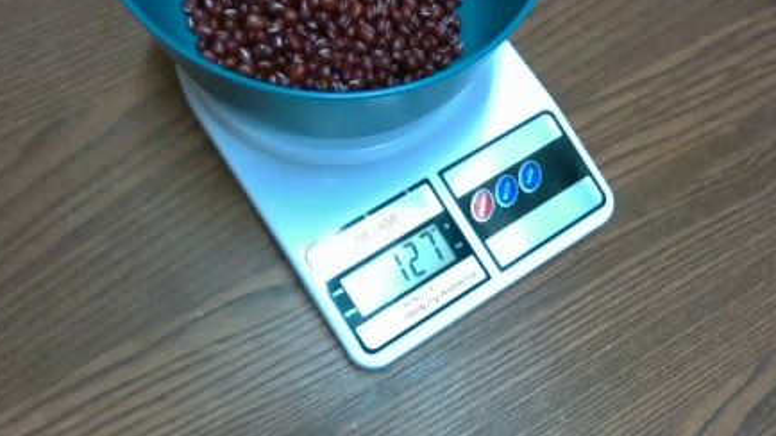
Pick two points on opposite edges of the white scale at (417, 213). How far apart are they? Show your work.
Physical size ≈ 15.0 cm
Edges: (269, 227), (526, 65)
Size in the image = √((526 − 269)² + (227 − 65)²) = 304 px
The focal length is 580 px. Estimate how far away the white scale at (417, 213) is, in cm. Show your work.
Distance = focal length × physical size / size in the image = 580 × 15.0 / 304 = 28.6 cm
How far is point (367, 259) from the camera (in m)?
0.262
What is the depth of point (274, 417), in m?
0.260
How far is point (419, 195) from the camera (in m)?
0.269
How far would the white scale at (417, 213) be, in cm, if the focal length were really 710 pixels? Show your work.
Distance = focal length × physical size / size in the image = 710 × 15.0 / 304 = 35.0 cm
